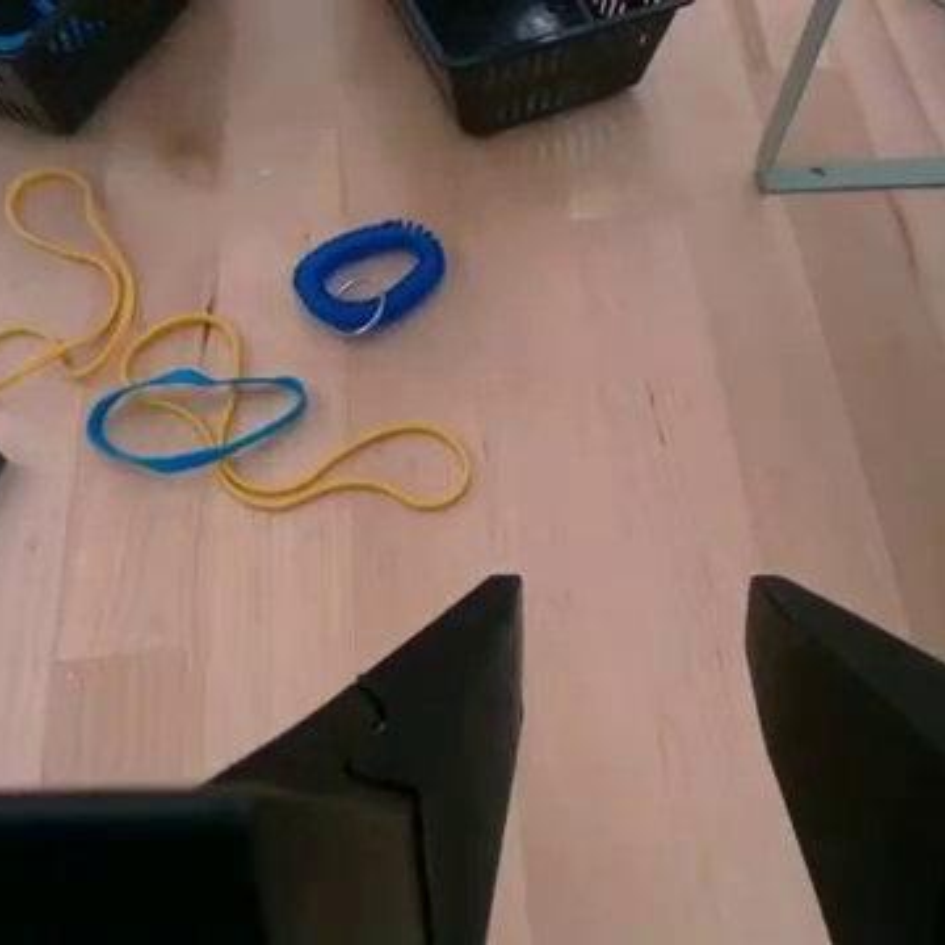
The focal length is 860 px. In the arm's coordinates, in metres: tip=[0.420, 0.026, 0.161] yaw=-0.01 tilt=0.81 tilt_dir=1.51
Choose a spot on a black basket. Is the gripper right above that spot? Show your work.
Black basket: pixel (30, 56)
Spot straight below the gripper: (570, 770)
Gap right in the picture ≈ -0.202 m
Gap up in the picture ≈ 0.241 m
Picture right, in the arm's axes = (cos(yaw), sin(yaw)) = (cos(-0.01), sin(-0.01)) = (1.000, -0.010)
Picture up, in the arm's axes = (-sin(yaw), cos(yaw)) = (0.010, 1.000)
Move = gap right * picture right + gap up * picture up = -0.202 * (1.000, -0.010) + 0.241 * (0.010, 1.000) = (-0.200, 0.243) m
Target = tip + move = (0.420, 0.026) + (-0.200, 0.243) = (0.220, 0.269) m
Distance to move = sqrt((-0.200)^2 + 0.243^2) = 0.315 m
Lined up (within 0.02 m)? 0.315 >= 0.02, so no
